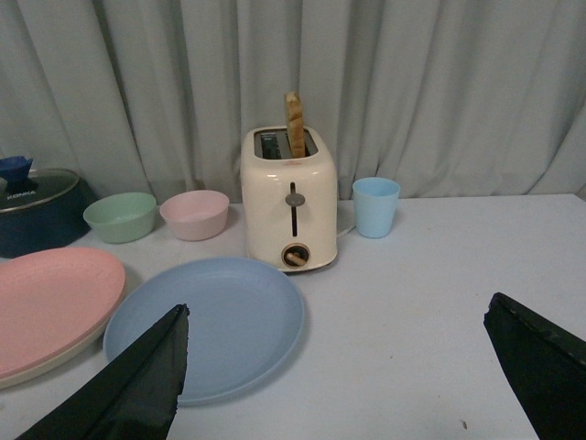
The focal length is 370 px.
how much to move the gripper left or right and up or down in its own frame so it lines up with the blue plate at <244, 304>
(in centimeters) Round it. You'd move 7 centimeters left and 26 centimeters down.
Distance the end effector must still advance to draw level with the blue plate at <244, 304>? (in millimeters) Approx. 282 millimeters.
